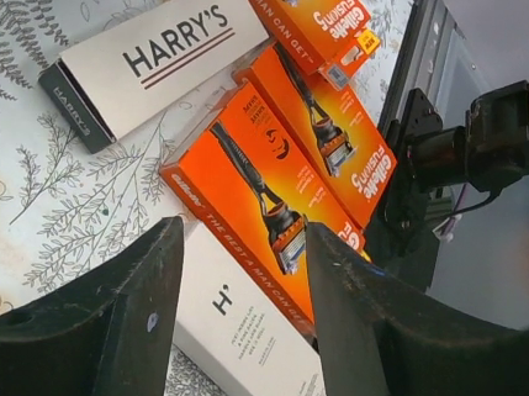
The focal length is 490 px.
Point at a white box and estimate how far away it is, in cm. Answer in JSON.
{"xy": [237, 337], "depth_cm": 29.7}
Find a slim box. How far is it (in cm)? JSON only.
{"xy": [329, 125], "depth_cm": 42.7}
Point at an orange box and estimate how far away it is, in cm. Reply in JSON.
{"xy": [239, 173], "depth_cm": 34.2}
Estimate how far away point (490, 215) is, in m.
0.68
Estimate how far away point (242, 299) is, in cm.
30.7
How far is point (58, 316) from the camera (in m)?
0.07
